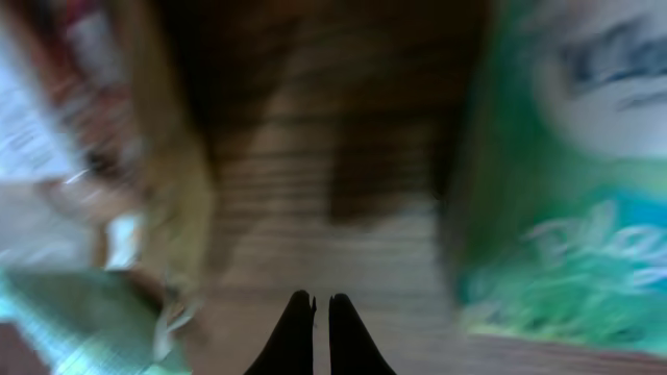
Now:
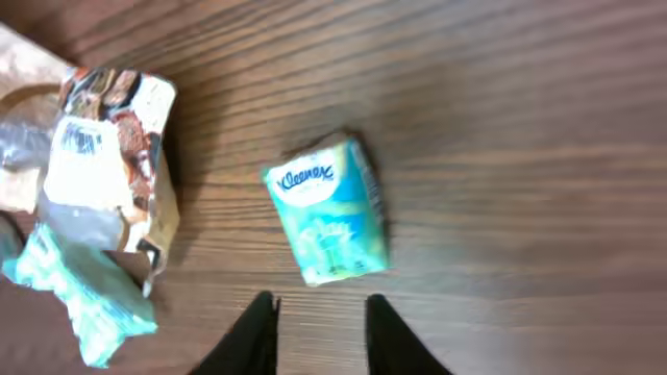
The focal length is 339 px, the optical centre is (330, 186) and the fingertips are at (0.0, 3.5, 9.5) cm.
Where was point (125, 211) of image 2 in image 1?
[73, 193]
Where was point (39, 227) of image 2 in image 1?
out of view
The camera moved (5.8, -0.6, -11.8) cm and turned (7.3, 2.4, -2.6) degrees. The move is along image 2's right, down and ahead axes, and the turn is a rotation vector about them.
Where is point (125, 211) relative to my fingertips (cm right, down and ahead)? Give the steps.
In image 1: (73, 193)
Lens distortion: small
Without the rotation = (73, 193) rotated by (-7.3, -2.4, 2.6) degrees = (46, 225)
Shift in x = 46 − 125 = -79 px
Pixels from centre = 46 − 330 = -284 px
Depth = (focal length × move right − pixels from centre × move ahead) / shift = (339 × 5.8 − (-284) × (-11.8)) / (-79) = (1966.2 − 3351.2) / (-79) = -1385 / (-79) = 17.5 cm
Right of the camera = (x − centre x) × depth / focal length = (125 − 330) × 17.5 / 339 = -10.6 cm
Down from the camera = (y − centre y) × depth / focal length = (211 − 186) × 17.5 / 339 = 1.3 cm
From the fingertips = (right, down, depth) − fingertips = (-10.6, 1.3, 17.5) − (0.0, 3.5, 9.5) = (-10.6, -2.2, 8.0) cm
Between the fingers? no
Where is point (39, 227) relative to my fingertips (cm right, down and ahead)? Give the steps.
In image 1: out of view, so can't triangulate
Estimated depth ≈ 24.1 cm
Right of the camera ≈ -21.0 cm
Down from the camera ≈ 3.0 cm
From the fingertips = (right, down, depth) − fingertips = (-21.0, 3.0, 24.1) − (0.0, 3.5, 9.5) = (-21.0, -0.5, 14.6) cm
Between the fingers? no
